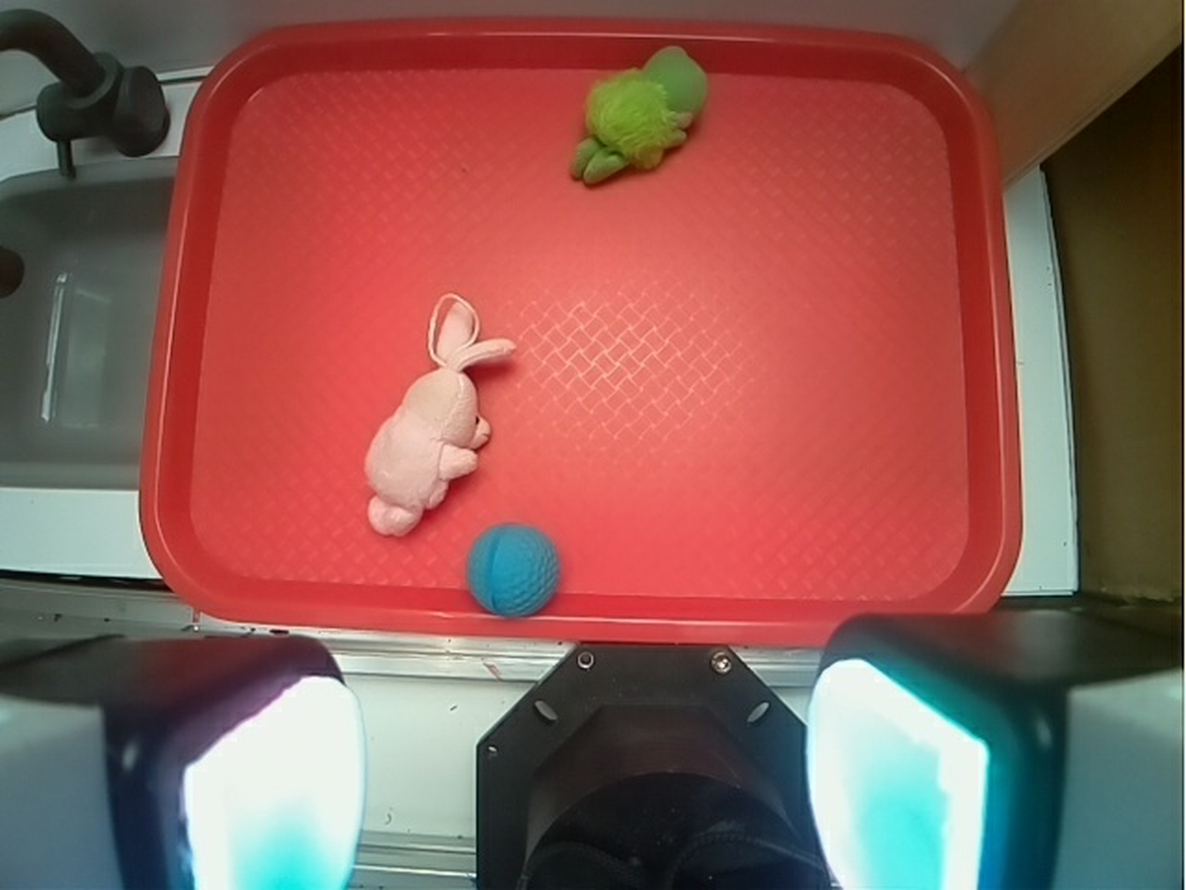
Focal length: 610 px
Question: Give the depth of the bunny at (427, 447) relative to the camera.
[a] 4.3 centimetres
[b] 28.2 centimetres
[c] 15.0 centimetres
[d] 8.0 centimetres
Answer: b

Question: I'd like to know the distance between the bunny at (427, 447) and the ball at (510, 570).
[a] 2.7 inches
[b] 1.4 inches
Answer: a

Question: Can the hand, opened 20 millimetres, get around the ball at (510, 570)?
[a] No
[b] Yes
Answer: a

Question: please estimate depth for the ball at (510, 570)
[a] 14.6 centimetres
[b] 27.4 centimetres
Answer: b

